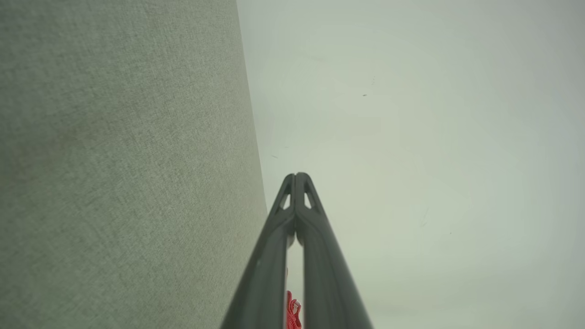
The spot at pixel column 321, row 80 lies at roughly 43.5 cm from the camera.
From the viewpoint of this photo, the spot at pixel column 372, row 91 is 43.3 cm away.
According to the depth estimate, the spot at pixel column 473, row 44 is 39.7 cm from the camera.
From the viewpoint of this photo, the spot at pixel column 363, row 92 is 43.3 cm away.
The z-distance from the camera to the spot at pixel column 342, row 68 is 42.3 cm.
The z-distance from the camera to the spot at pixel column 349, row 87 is 43.2 cm.
